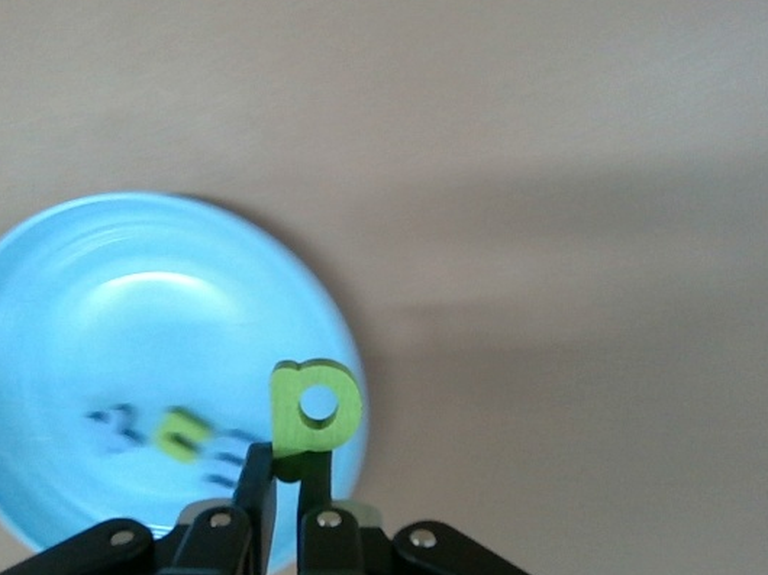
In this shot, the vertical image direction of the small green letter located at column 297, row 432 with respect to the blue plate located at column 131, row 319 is down.
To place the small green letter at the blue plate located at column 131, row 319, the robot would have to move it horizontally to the left in the image.
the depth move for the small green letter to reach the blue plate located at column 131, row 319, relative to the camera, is farther
